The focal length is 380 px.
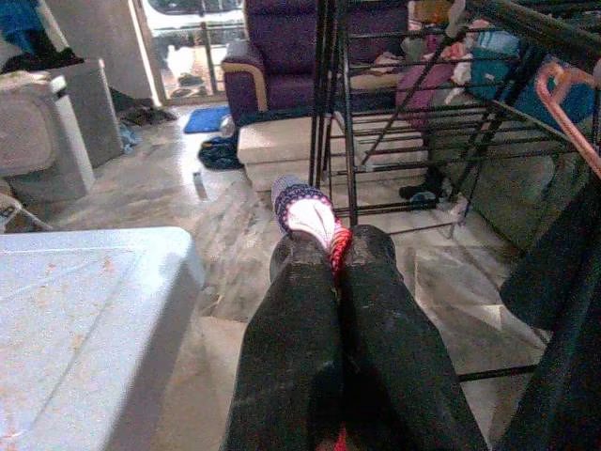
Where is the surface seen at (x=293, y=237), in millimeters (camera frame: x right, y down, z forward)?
(-2, 2, 87)

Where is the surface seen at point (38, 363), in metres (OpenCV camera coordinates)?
(-0.140, 0.072, 0.201)

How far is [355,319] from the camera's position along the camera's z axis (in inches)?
2.55

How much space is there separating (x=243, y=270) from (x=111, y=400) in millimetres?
1135

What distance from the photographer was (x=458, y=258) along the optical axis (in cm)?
129.2

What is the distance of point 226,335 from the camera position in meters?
1.09

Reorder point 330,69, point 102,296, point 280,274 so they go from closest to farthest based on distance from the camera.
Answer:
point 280,274, point 102,296, point 330,69

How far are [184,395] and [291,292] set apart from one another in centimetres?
101.4

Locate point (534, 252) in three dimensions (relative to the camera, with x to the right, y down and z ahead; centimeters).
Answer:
(30.1, 3.3, 49.5)

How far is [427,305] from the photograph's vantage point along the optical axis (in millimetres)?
1126

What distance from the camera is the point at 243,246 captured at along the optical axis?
140.7 centimetres

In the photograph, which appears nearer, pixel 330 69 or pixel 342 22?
pixel 342 22

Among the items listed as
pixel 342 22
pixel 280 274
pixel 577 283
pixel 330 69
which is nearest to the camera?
pixel 280 274

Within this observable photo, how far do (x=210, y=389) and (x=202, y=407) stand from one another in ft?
0.16

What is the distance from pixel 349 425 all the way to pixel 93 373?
178 millimetres

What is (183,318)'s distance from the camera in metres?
0.25

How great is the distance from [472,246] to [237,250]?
83.8cm

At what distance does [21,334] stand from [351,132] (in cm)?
63.4

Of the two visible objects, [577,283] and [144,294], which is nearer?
[144,294]

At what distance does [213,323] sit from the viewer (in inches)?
44.74

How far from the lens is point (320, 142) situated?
116.7 centimetres

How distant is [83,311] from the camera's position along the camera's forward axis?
22.9 cm
